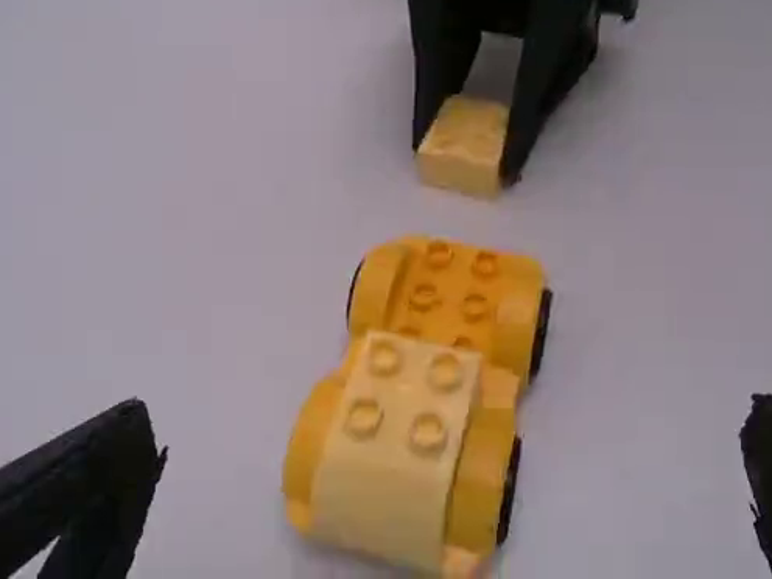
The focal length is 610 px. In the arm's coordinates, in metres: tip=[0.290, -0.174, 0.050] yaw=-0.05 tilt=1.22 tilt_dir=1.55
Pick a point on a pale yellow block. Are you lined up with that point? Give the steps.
Pale yellow block: pixel (391, 447)
Going straight down, the gripper lands at: (478, 551)
Gap right in the picture ≈ -0.019 m
Gap up in the picture ≈ 0.019 m
Picture right, in the arm's axes = (cos(yaw), sin(yaw)) = (cos(-0.05), sin(-0.05)) = (0.999, -0.050)
Picture up, in the arm's axes = (-sin(yaw), cos(yaw)) = (0.050, 0.999)
Move = gap right * picture right + gap up * picture up = -0.019 * (0.999, -0.050) + 0.019 * (0.050, 0.999) = (-0.018, 0.020) m
Goal = tip + move = (0.290, -0.174) + (-0.018, 0.020) = (0.272, -0.154) m
Length of the move = sqrt((-0.018)^2 + 0.020^2) = 0.027 m
Lined up (within 0.02 m)? 0.027 >= 0.02, so no
